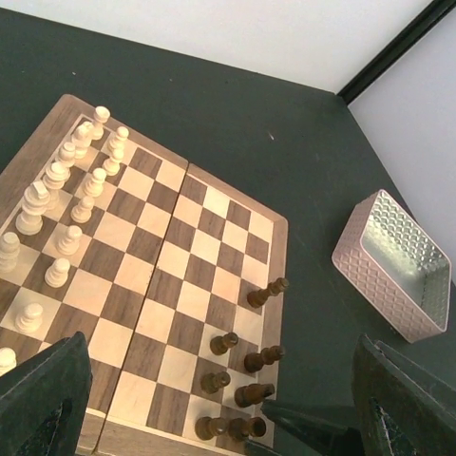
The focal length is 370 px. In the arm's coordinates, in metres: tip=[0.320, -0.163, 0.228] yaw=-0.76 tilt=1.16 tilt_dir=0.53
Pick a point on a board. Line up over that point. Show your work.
Board: pixel (168, 260)
Going straight down, the gripper lands at: (47, 443)
Gap right in the image ≈ 0.060 m
Gap up in the image ≈ 0.148 m
Image right, in the arm's axes = (cos(yaw), sin(yaw)) = (cos(-0.76), sin(-0.76)) = (0.725, -0.689)
Image up, in the arm's axes = (-sin(yaw), cos(yaw)) = (0.689, 0.725)
Move = gap right × image right + gap up × image up = 0.060 × (0.725, -0.689) + 0.148 × (0.689, 0.725) = (0.145, 0.066) m
New position = tip + move = (0.320, -0.163) + (0.145, 0.066) = (0.465, -0.097) m
Distance to move = √(0.145² + 0.066²) = 0.159 m
Already lined up (within 0.02 m)? 0.159 ≥ 0.02, so no
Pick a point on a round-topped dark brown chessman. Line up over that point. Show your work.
Round-topped dark brown chessman: pixel (257, 298)
Going straight down, the gripper lands at: (47, 443)
Gap right in the image ≈ 0.153 m
Gap up in the image ≈ 0.130 m
Image right, in the arm's axes = (cos(yaw), sin(yaw)) = (cos(-0.76), sin(-0.76)) = (0.725, -0.689)
Image up, in the arm's axes = (-sin(yaw), cos(yaw)) = (0.689, 0.725)
Move = gap right × image right + gap up × image up = 0.153 × (0.725, -0.689) + 0.130 × (0.689, 0.725) = (0.200, -0.011) m
New position = tip + move = (0.320, -0.163) + (0.200, -0.011) = (0.520, -0.174) m
Distance to move = √(0.200² + (-0.011)²) = 0.200 m
Already lined up (within 0.02 m)? 0.200 ≥ 0.02, so no
